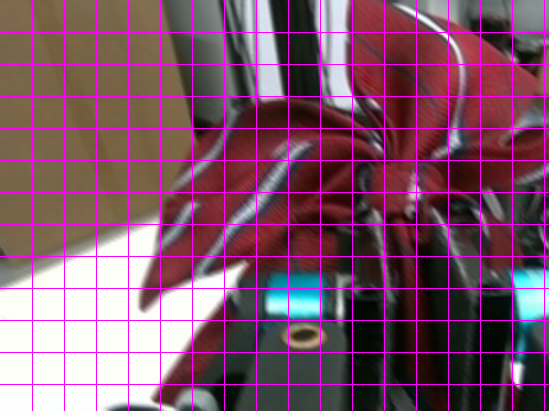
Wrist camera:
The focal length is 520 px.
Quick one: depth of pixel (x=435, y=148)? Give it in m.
Roughly 0.133 m from the viewpoint.

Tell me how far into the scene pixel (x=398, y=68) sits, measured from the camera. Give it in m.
Somewhere near 0.150 m.

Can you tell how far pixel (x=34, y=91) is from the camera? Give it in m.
The depth is 1.751 m.

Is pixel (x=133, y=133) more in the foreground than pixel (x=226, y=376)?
no

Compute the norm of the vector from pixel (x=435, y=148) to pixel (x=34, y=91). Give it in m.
They're about 1.826 m apart.

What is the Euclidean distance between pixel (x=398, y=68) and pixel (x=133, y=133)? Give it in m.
Around 1.888 m, point to point.

